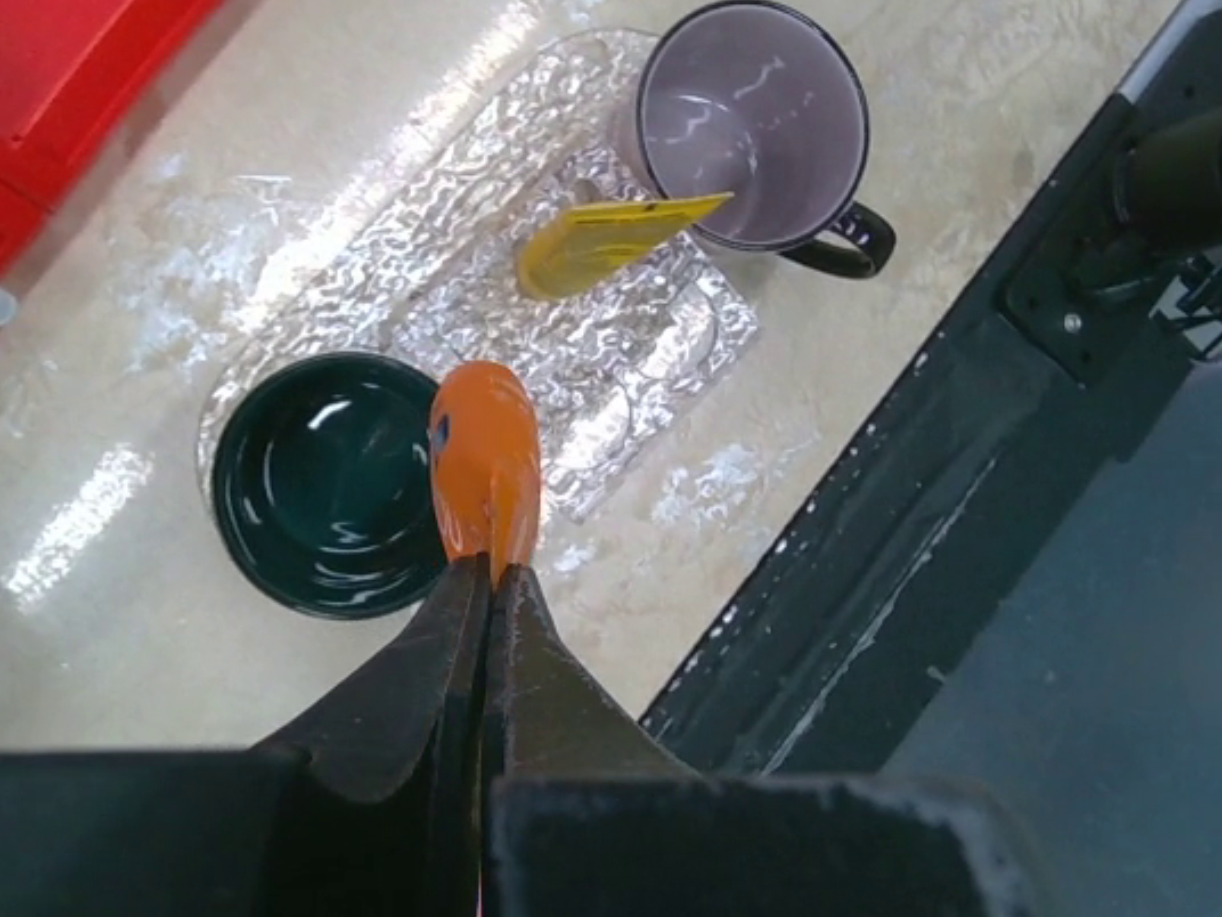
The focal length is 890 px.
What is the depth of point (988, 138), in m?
0.435
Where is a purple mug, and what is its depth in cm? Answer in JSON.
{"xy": [751, 124], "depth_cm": 37.7}
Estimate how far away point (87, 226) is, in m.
0.355
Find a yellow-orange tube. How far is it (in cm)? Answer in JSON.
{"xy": [616, 240], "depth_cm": 26.7}
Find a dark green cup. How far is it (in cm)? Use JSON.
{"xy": [331, 484], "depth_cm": 36.2}
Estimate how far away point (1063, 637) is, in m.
0.444
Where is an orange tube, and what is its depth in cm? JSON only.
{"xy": [484, 466], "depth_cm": 16.5}
